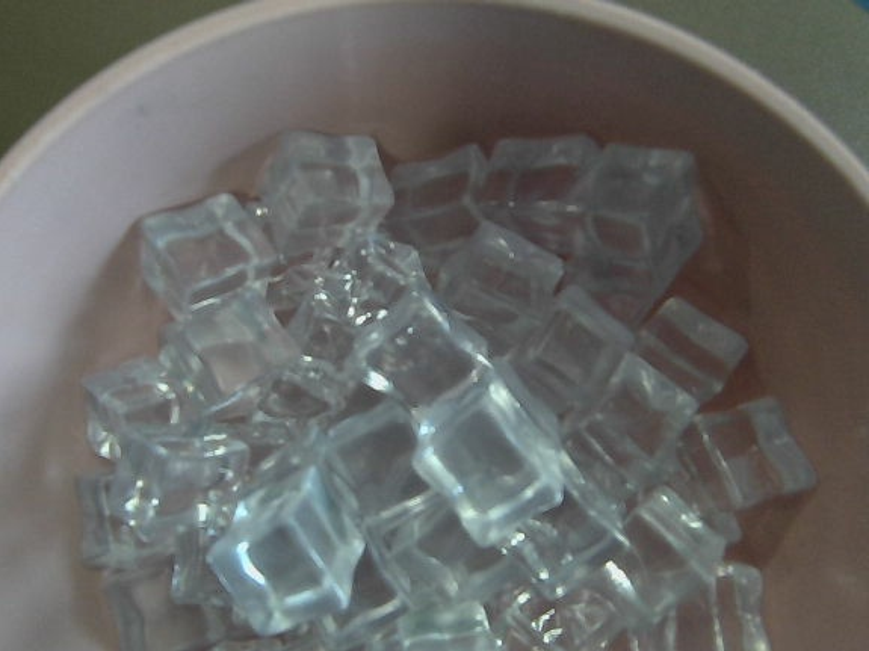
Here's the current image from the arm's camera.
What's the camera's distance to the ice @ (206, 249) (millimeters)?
163 millimeters.

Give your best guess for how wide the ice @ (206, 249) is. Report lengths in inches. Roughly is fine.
I'd say 1 inch.

